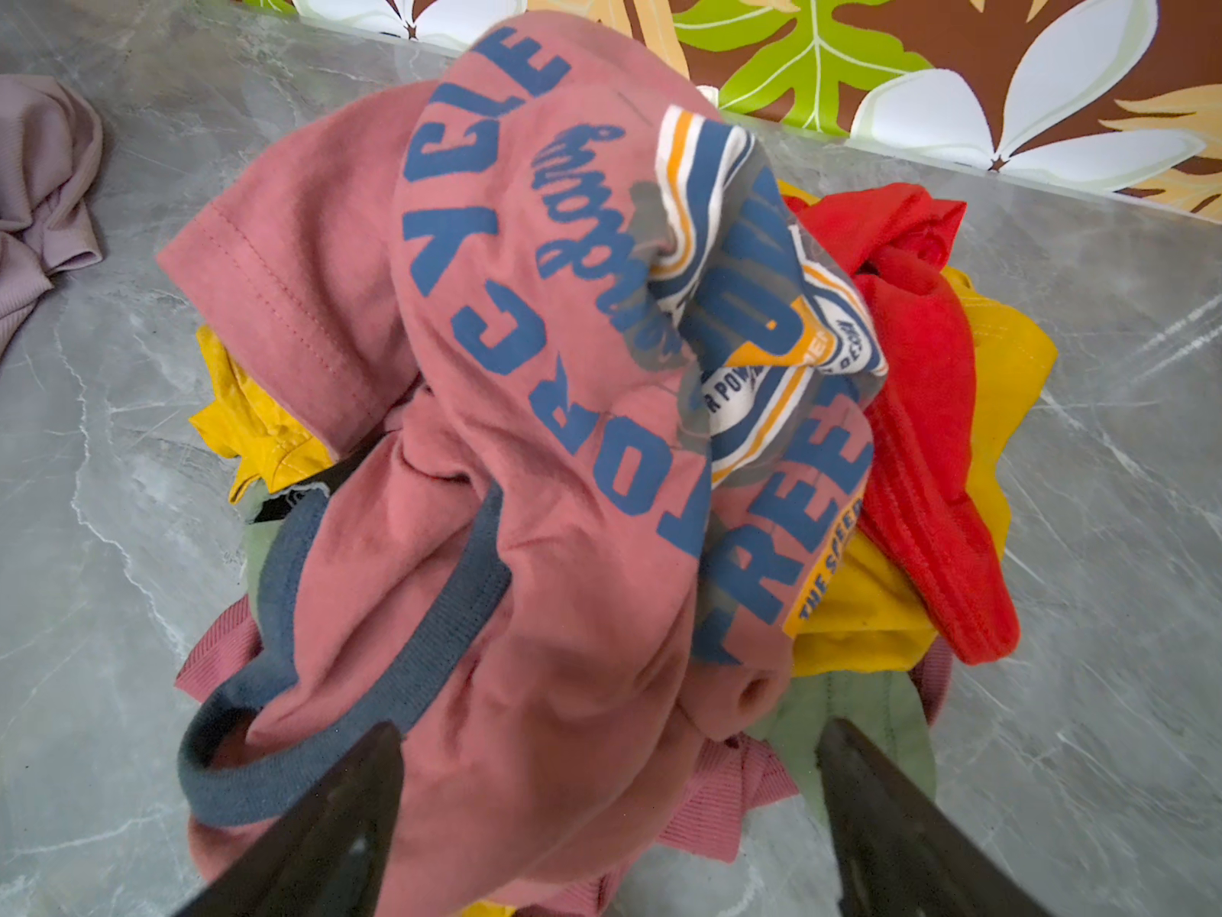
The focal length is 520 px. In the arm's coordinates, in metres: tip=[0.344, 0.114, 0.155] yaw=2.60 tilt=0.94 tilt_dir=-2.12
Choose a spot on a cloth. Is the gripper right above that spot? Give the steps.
Cloth: at (525, 212)
Where the gripper would land: (599, 748)
Offset right in the image ≈ -0.017 m
Offset up in the image ≈ 0.097 m
Image right, in the arm's axes = (cos(yaw), sin(yaw)) = (cos(2.60), sin(2.60)) = (-0.857, 0.516)
Image up, in the arm's axes = (-sin(yaw), cos(yaw)) = (-0.516, -0.857)
Move = offset right · image right + offset up · image up = -0.017 · (-0.857, 0.516) + 0.097 · (-0.516, -0.857) = (-0.035, -0.092) m
New position = tip + move = (0.344, 0.114) + (-0.035, -0.092) = (0.309, 0.022) m
Distance to move = √((-0.035)² + (-0.092)²) = 0.098 m
Lined up (within 0.02 m)? 0.098 ≥ 0.02, so no
